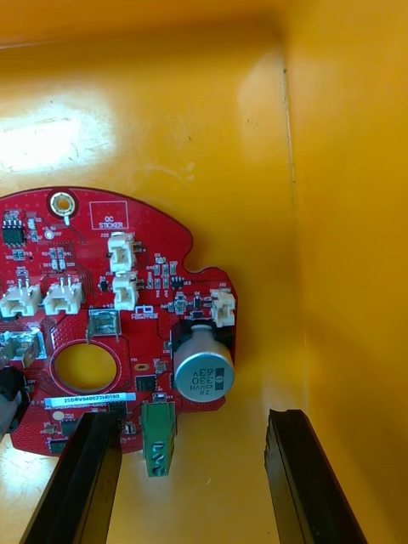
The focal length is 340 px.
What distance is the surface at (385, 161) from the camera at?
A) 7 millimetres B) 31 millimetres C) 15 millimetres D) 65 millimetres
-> D
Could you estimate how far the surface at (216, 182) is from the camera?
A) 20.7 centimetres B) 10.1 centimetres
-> B
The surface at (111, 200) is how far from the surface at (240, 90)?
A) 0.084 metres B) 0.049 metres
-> B
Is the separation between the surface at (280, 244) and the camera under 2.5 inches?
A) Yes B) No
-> B
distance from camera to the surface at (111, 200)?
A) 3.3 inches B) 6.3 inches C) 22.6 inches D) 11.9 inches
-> A
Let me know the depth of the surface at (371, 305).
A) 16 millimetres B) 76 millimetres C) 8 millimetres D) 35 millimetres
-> B
